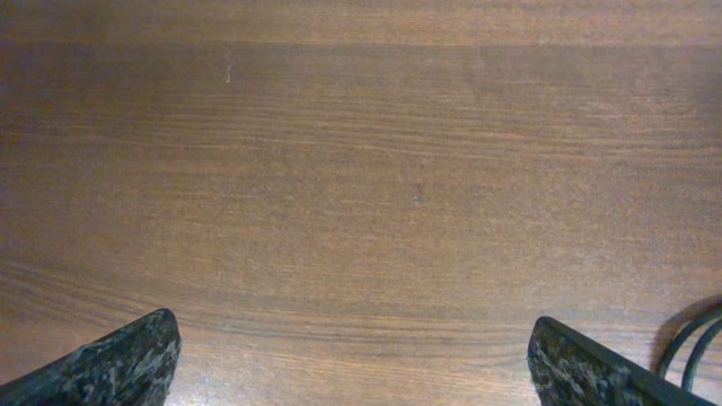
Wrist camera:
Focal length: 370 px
> How far back from the lens is point x=335, y=297?
about 30.9 centimeters
> Is point x=568, y=258 nearer than 20 centimeters to the camera or not? Reply YES or NO.
NO
> Which one's nearer, point x=467, y=215 or point x=623, y=382?
point x=623, y=382
> Estimate the camera's range to point x=192, y=171.
about 34.2 centimeters
> the depth at point x=161, y=358?
about 8.5 centimeters
> Estimate the distance that separates point x=116, y=247 and point x=568, y=258.
about 39.7 centimeters
